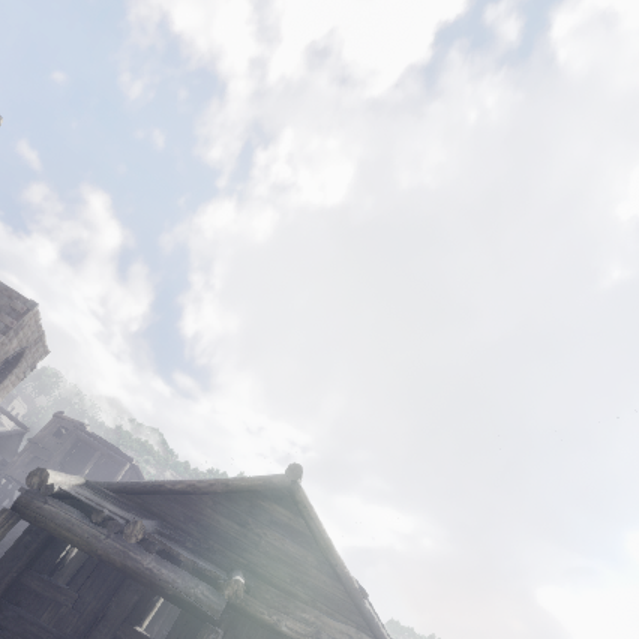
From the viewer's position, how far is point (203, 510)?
11.4 metres

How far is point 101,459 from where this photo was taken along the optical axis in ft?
121

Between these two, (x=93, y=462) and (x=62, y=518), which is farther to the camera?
(x=93, y=462)

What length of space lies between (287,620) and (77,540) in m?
5.09

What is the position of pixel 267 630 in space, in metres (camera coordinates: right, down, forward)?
(-1.21, 7.18, 10.26)

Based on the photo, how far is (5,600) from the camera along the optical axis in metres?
9.43

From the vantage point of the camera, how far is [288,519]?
11.7 meters

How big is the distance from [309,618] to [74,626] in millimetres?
5167

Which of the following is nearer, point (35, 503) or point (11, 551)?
point (35, 503)

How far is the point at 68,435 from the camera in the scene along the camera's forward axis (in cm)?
3539

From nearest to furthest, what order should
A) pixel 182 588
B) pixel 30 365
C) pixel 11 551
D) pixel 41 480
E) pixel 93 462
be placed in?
pixel 182 588
pixel 41 480
pixel 11 551
pixel 30 365
pixel 93 462

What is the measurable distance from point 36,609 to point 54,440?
95.7 ft

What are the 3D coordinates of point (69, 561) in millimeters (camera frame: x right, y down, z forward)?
(-7073, 6874, 12604)

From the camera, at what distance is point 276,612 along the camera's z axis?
34.4 feet

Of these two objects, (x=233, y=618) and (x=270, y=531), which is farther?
(x=270, y=531)

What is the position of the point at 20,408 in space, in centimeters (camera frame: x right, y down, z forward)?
(-3540, 1078, 5438)

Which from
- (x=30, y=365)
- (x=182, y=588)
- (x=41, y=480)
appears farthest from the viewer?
(x=30, y=365)

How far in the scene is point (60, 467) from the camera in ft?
112

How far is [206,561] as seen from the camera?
34.0 feet

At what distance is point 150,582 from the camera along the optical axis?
8.46 meters

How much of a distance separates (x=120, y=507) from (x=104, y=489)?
65 cm

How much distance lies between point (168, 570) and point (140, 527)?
102cm

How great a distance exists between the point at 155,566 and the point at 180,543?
1.79 m
